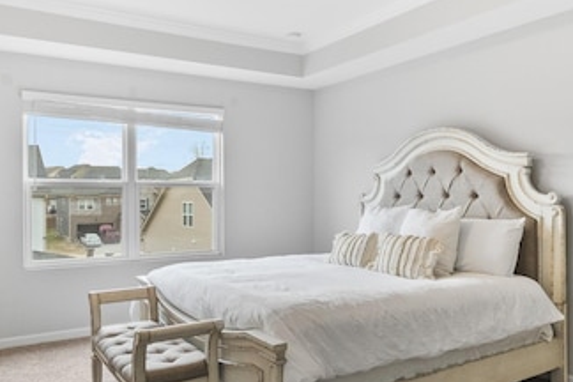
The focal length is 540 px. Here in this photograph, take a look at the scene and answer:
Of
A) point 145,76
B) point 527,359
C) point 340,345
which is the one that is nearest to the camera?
point 340,345

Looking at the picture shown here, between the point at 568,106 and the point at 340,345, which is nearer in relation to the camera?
the point at 340,345

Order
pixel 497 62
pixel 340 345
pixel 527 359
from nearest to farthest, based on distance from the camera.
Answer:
pixel 340 345 < pixel 527 359 < pixel 497 62

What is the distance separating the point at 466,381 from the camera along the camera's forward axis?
8.91 feet

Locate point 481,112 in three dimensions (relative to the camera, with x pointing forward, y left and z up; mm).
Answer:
(3795, -1381, 552)

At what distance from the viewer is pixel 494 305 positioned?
9.34 ft

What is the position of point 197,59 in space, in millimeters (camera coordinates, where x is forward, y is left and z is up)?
(4405, 720, 1062)

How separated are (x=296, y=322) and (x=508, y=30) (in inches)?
100

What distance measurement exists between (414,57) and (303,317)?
2737 mm

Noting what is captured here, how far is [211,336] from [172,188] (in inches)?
104

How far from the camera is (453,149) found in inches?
153

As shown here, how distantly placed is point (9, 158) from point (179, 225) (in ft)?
4.85

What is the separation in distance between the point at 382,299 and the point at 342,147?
2800 mm

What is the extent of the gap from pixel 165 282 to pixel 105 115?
6.13 feet

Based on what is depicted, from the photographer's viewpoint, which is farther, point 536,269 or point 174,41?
point 174,41

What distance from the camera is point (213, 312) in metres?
2.64

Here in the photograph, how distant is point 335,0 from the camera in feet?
12.5

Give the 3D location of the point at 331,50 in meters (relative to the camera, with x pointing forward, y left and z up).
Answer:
(4.61, -0.39, 1.19)

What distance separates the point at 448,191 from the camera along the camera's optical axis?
3.90 metres

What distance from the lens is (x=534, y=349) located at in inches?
120

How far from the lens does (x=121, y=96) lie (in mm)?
4518

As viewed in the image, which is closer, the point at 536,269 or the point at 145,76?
the point at 536,269

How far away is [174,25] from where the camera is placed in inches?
167
